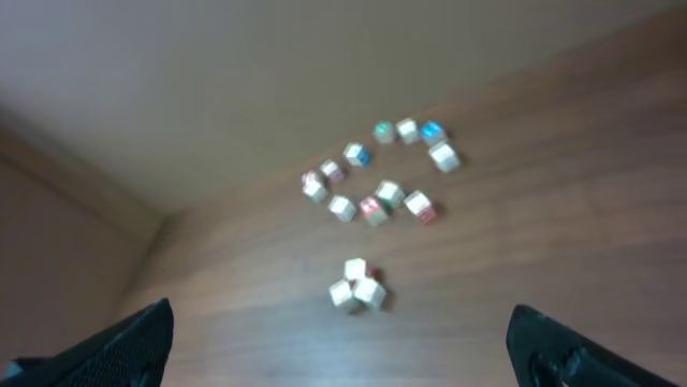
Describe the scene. The blurry, tilted view shows small, mostly white cubes with coloured faces. Most form a loose, curved arrangement, and a few sit in a separate tight cluster closer to the camera. A plain pale area fills the upper left.
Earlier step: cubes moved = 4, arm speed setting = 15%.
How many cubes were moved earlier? 4 cubes
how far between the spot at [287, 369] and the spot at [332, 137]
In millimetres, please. Roughly 494 mm in a straight line.
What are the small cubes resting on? The small cubes are resting on a brown, wood-like surface.
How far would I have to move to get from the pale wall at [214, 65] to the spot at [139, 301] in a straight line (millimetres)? Just about 620 mm.
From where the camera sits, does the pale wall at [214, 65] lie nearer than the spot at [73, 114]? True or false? True
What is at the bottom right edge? It is a dark gripper finger, partly cut off by the edge of the picture.
